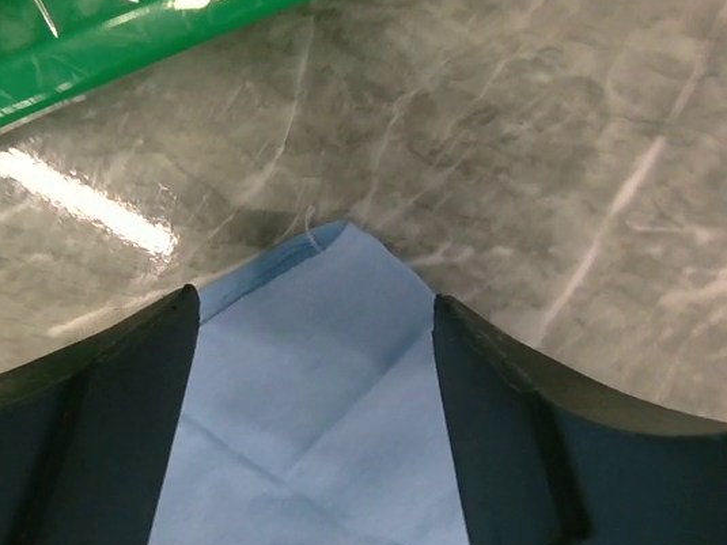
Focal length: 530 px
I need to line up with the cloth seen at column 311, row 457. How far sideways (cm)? 0.3 cm left
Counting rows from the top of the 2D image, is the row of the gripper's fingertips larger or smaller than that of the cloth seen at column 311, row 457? smaller
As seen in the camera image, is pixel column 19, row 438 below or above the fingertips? below
